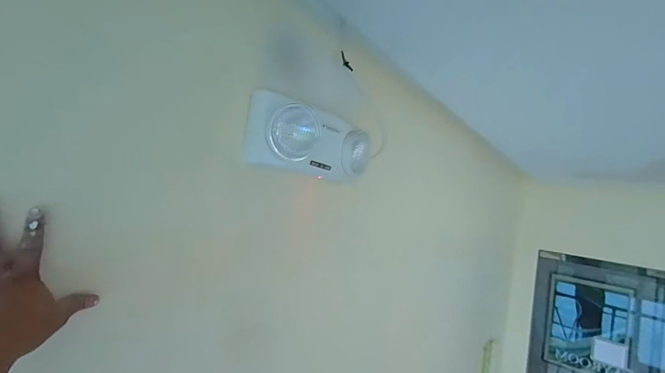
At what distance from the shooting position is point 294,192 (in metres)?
0.991

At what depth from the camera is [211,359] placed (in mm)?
690

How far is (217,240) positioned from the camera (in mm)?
753

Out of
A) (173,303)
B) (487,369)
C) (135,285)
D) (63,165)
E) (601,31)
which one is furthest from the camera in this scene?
(487,369)

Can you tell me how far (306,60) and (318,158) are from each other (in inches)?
10.02

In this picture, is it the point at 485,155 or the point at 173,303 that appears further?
the point at 485,155

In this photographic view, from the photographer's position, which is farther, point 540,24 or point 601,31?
point 540,24

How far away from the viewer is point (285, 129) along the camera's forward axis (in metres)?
0.548

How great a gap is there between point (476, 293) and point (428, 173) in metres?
0.931

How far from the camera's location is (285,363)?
0.862 metres

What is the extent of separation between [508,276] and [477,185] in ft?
2.310

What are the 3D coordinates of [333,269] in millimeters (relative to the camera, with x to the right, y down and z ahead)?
(3, 298, 1093)

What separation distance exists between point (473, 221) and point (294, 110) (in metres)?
2.091

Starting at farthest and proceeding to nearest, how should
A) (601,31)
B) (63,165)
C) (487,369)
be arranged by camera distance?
1. (487,369)
2. (601,31)
3. (63,165)

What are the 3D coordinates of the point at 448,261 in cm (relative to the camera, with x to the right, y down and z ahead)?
(83.1, 53.7, 220.2)

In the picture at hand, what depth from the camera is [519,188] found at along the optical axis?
228.9 centimetres

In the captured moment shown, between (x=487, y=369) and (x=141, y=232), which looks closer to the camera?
(x=141, y=232)

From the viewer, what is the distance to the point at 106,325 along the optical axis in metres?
0.479

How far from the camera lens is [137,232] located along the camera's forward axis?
1.848ft

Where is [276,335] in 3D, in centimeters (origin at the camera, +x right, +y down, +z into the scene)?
(-16.0, 42.4, 87.2)

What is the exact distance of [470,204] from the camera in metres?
2.284

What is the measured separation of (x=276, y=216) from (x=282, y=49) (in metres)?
0.475

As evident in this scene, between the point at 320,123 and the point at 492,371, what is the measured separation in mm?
2263
